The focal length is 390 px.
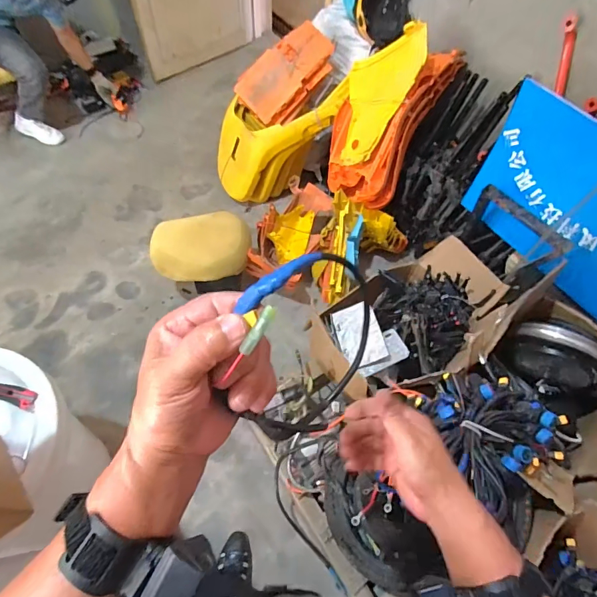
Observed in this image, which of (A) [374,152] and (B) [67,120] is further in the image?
(B) [67,120]

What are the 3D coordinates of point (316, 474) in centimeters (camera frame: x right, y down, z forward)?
(5.0, 50.0, 111.4)

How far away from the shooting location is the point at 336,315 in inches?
45.70

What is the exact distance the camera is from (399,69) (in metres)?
1.380

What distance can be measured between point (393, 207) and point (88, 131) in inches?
64.58

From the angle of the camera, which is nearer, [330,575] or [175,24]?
[330,575]

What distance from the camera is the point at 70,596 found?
237 millimetres

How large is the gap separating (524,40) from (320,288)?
108.4 cm

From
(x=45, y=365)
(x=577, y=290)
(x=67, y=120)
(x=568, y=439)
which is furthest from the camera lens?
(x=67, y=120)

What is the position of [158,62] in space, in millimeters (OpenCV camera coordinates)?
(-790, -1334, 2213)

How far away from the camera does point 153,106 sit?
7.133ft

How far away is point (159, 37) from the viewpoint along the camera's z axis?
7.031ft

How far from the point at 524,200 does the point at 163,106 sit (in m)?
1.914

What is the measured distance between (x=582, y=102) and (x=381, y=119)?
23.89 inches

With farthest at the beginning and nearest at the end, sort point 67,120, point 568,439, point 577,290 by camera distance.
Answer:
point 67,120 > point 577,290 > point 568,439

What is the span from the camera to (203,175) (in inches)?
73.76

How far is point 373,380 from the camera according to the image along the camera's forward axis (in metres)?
1.098

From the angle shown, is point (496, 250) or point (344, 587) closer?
point (344, 587)

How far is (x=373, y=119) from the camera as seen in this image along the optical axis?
1.447 m

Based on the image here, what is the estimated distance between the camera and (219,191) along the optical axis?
74.33 inches

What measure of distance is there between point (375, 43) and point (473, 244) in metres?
0.911

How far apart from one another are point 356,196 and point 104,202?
3.798 feet

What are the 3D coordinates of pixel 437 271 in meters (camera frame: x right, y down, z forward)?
(0.463, -0.089, 1.302)
